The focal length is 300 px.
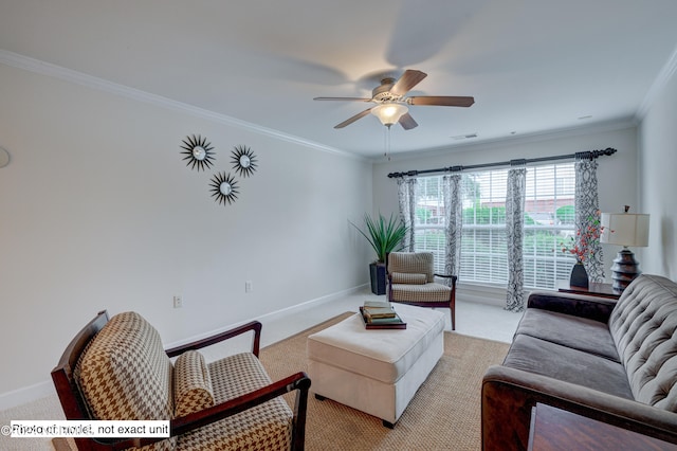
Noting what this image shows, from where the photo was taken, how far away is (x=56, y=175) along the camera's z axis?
231 cm

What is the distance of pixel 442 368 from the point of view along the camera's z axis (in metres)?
2.59

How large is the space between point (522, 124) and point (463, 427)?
344cm

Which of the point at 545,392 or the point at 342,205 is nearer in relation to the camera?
the point at 545,392

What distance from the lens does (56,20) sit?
1716mm

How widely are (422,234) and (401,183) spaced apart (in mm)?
979

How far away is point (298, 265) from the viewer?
4328 mm

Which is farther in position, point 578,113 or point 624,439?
point 578,113

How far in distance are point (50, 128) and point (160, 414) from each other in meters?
2.42

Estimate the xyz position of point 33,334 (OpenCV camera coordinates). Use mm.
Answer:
(-2257, 802, 2207)

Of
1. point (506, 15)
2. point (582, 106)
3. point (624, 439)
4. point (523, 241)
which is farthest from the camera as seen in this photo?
point (523, 241)

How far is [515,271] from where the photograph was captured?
425 centimetres

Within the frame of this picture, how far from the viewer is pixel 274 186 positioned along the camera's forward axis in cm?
397

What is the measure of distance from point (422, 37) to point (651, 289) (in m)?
2.11

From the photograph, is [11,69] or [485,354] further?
[485,354]

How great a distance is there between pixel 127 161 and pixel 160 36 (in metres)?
1.27

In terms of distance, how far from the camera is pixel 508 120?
3.52 meters

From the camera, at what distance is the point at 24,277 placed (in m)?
2.17

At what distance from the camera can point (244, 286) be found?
142 inches

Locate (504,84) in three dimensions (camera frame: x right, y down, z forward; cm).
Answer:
(142, -121, 257)

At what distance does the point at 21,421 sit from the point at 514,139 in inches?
224

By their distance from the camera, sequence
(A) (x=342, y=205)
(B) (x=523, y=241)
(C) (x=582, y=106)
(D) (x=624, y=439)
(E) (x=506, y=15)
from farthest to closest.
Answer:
1. (A) (x=342, y=205)
2. (B) (x=523, y=241)
3. (C) (x=582, y=106)
4. (E) (x=506, y=15)
5. (D) (x=624, y=439)

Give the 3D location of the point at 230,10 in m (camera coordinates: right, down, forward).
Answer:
(-0.60, -1.19, 1.65)
